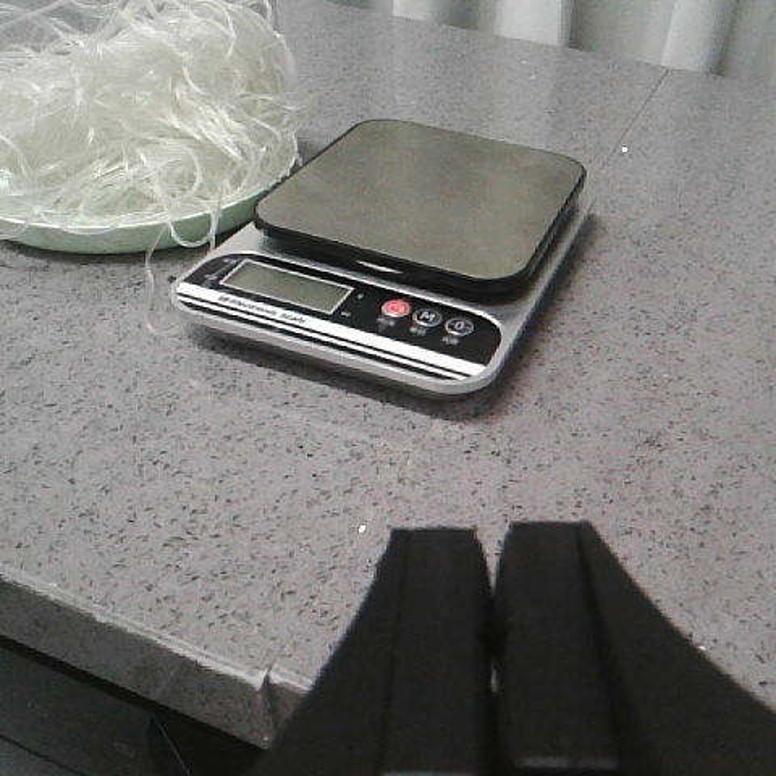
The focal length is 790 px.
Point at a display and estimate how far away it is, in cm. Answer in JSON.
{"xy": [293, 288], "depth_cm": 35.1}
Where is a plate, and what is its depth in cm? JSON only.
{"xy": [73, 235], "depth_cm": 38.5}
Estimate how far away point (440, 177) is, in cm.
41.7
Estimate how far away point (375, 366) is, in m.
0.32
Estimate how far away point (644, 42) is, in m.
0.73
